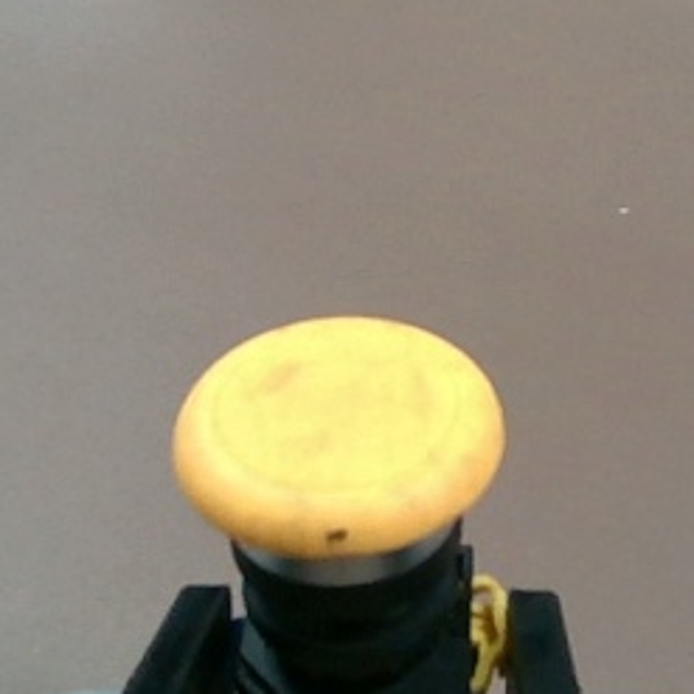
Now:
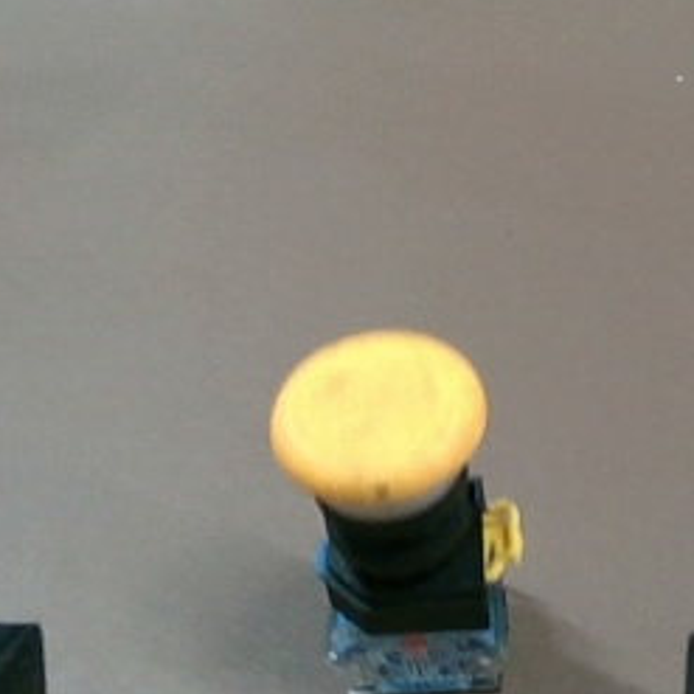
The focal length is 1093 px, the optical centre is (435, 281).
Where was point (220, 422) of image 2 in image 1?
[49, 565]
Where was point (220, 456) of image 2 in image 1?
[42, 610]
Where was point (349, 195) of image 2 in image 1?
[245, 296]
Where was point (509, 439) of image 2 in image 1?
hidden
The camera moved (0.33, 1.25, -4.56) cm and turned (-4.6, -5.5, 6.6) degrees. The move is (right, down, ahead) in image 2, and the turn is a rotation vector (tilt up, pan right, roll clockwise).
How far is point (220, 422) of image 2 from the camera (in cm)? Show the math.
In image 1: (49, 565)
Lens distortion: small
Corrected for the turn = (49, 565) rotated by (4.6, 5.5, -6.6) degrees = (197, 501)
Parallax in y = 501 - 422 = 79 px
Pixels from centre = 501 - 281 = 220 px
Depth = (focal length · move down - pixels from centre · move ahead) / parallax = (1093 · 1.25 - 220 · (-4.56)) / 79 = (1366.25 - (-1003.2)) / 79 = 2369.45 / 79 = 30.0 cm
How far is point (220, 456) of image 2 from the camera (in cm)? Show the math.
In image 1: (42, 610)
Lens distortion: small
Corrected for the turn = (42, 610) rotated by (4.6, 5.5, -6.6) degrees = (197, 544)
Parallax in y = 544 - 456 = 88 px
Pixels from centre = 544 - 281 = 263 px
Depth = (focal length · move down - pixels from centre · move ahead) / parallax = (1093 · 1.25 - 263 · (-4.56)) / 88 = (1366.25 - (-1199.28)) / 88 = 2565.53 / 88 = 29.2 cm
